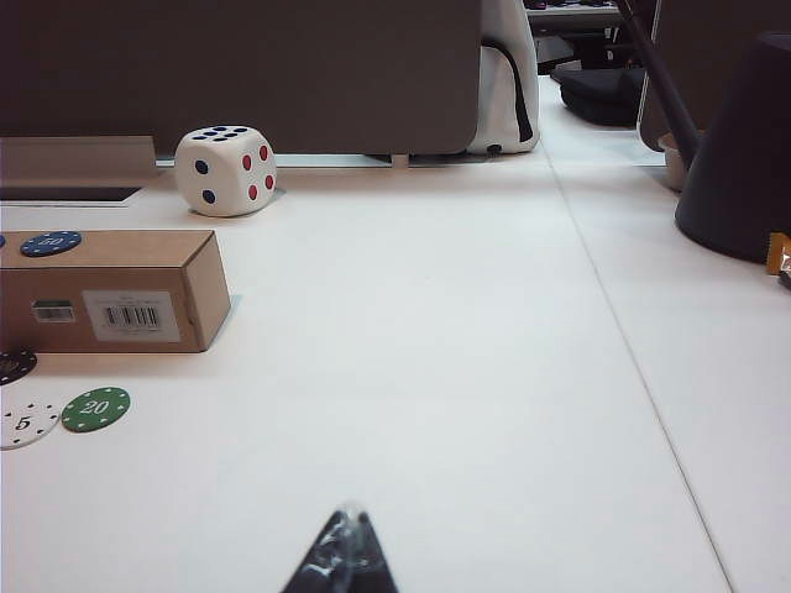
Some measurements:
[request] Jaw opening for the large white die?
[reply] 0.106 meters.
[request] Of the box and the large white die, which sits deeper in the scene?
[reply] The large white die.
